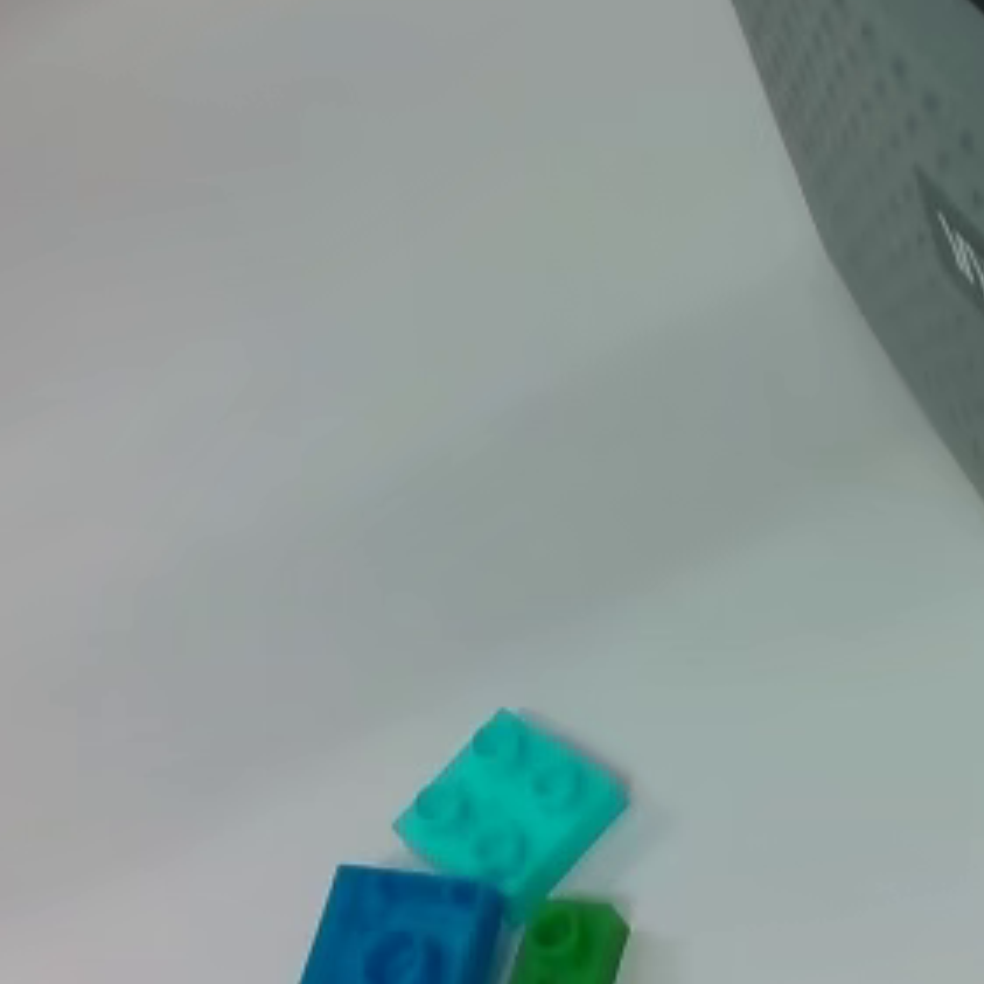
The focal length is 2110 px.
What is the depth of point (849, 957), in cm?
36.2
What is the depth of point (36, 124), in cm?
58.5
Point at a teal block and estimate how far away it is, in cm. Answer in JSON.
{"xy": [513, 803], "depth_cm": 39.0}
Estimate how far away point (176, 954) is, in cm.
40.3
